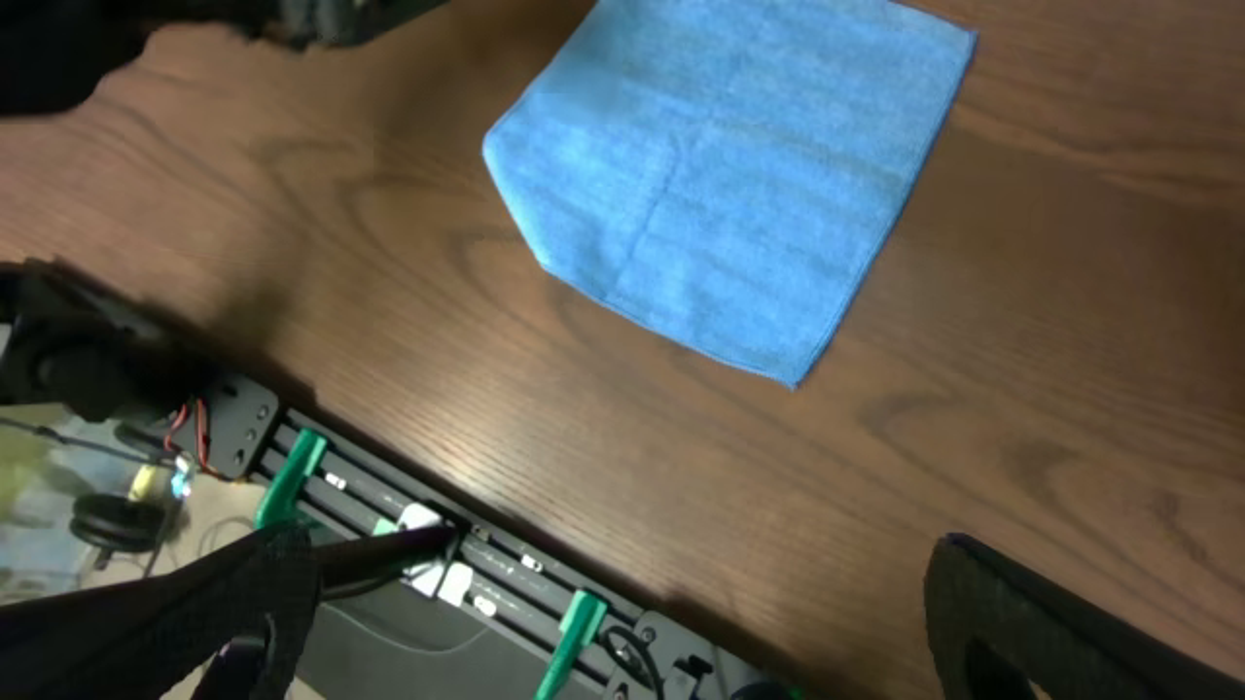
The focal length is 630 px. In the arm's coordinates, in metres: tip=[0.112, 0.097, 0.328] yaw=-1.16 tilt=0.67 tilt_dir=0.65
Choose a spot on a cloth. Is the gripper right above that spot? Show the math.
Cloth: pixel (707, 148)
Spot straight below the gripper: (714, 510)
Error right in the image ≈ 0.002 m
Error up in the image ≈ 0.261 m
Image right, in the arm's axes = (cos(yaw), sin(yaw)) = (cos(-1.16), sin(-1.16)) = (0.399, -0.917)
Image up, in the arm's axes = (-sin(yaw), cos(yaw)) = (0.917, 0.399)
Move = error right × image right + error up × image up = 0.002 × (0.399, -0.917) + 0.261 × (0.917, 0.399) = (0.240, 0.102) m
Target = tip + move = (0.112, 0.097) + (0.240, 0.102) = (0.352, 0.199) m
Length of the move = √(0.240² + 0.102²) = 0.261 m
Lined up (within 0.02 m)? 0.261 ≥ 0.02, so no
